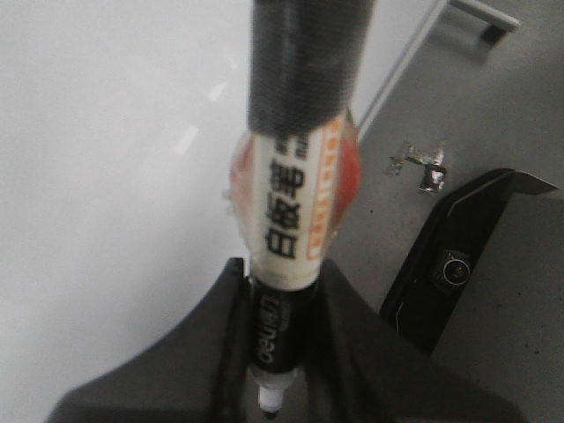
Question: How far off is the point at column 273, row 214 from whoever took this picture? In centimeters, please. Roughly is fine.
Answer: 9 cm

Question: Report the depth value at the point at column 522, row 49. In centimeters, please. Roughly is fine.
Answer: 108 cm

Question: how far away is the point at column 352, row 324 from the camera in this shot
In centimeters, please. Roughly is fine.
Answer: 9 cm

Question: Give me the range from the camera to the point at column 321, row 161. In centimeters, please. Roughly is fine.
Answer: 8 cm

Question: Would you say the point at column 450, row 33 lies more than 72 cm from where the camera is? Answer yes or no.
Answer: yes

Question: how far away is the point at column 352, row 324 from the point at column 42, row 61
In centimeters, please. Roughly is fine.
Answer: 20 cm

